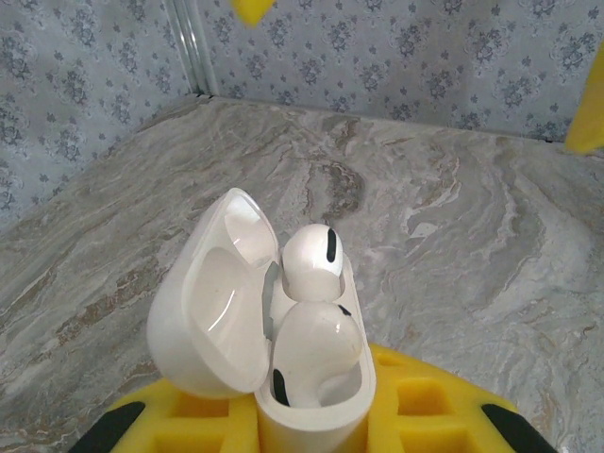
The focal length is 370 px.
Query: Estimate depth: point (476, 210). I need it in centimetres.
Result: Depth: 43.9 centimetres.
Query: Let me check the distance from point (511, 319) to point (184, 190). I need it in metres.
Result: My estimate is 0.419 metres.
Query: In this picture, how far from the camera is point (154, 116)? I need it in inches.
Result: It's roughly 27.4 inches from the lens.
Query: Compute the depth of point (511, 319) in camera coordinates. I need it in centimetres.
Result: 33.7 centimetres.
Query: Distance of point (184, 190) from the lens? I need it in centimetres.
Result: It's roughly 51.1 centimetres from the lens.
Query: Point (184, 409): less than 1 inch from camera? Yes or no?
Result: No.
